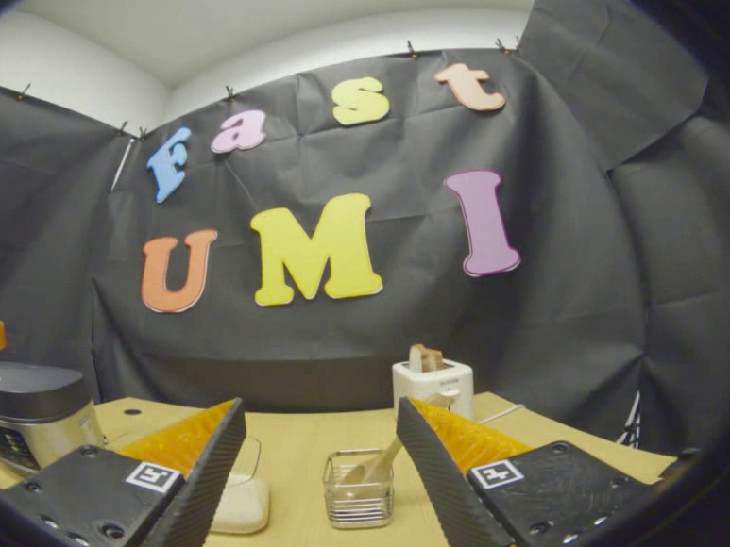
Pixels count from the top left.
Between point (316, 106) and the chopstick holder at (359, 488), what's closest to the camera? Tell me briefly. That's the chopstick holder at (359, 488).
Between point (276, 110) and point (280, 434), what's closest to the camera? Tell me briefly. That's point (280, 434).
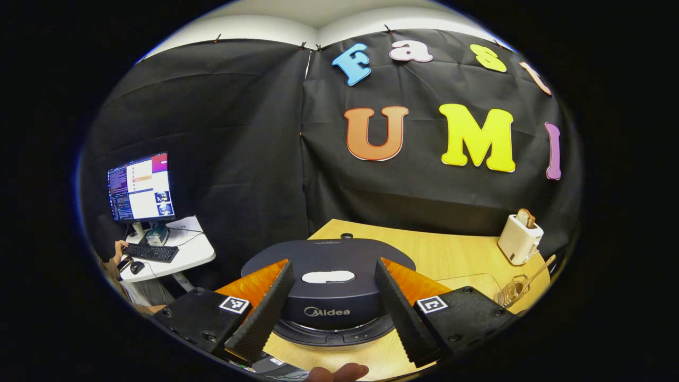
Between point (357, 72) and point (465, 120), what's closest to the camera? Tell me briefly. That's point (465, 120).
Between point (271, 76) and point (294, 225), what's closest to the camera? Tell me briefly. That's point (271, 76).
